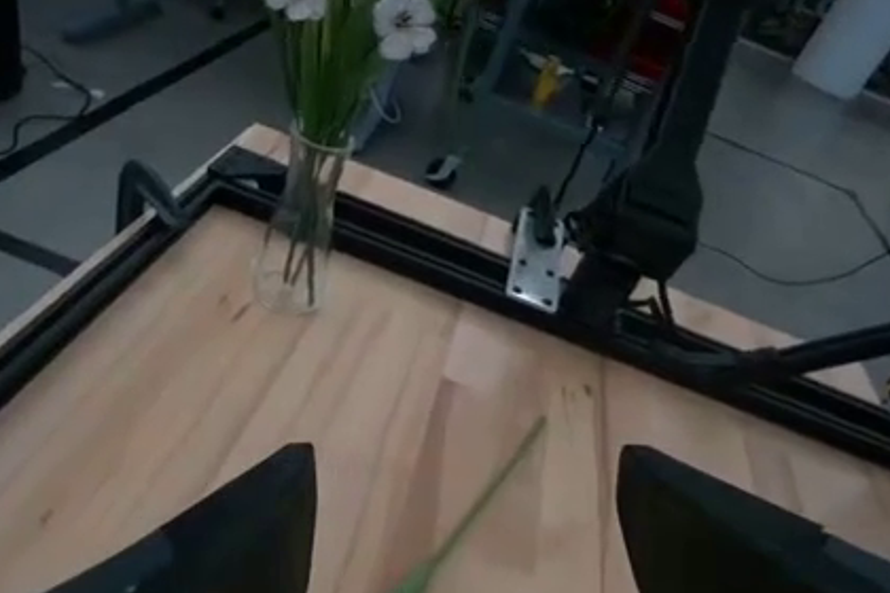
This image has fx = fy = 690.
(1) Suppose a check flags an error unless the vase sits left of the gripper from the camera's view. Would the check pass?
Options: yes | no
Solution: yes
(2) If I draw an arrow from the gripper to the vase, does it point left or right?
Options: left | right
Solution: left
